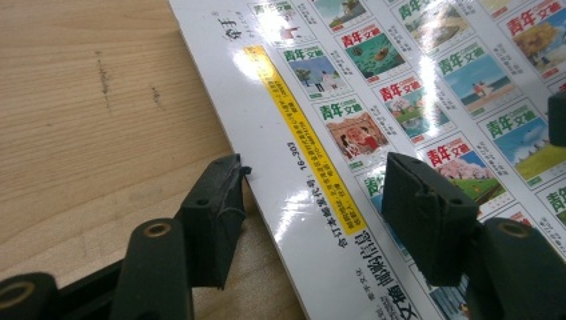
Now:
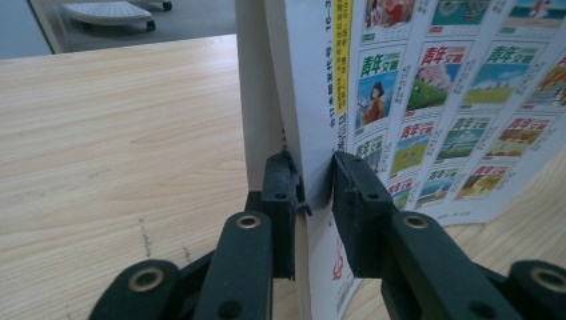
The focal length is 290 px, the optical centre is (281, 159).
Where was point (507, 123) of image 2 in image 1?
out of view
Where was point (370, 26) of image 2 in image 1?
moved
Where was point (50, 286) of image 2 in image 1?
out of view
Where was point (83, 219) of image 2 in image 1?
[20, 43]
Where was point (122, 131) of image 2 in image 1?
out of view
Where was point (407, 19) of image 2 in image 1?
moved
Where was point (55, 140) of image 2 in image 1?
out of view
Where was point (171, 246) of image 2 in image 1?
[137, 84]
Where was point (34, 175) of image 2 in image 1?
out of view
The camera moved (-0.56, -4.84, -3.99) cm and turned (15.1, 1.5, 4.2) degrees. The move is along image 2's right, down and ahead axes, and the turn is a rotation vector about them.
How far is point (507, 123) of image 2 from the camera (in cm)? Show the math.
Match in image 1: out of view, so can't triangulate
Depth ≈ 16.6 cm
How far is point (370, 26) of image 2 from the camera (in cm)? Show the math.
Match in image 1: it moved, so can't triangulate
Depth ≈ 9.1 cm
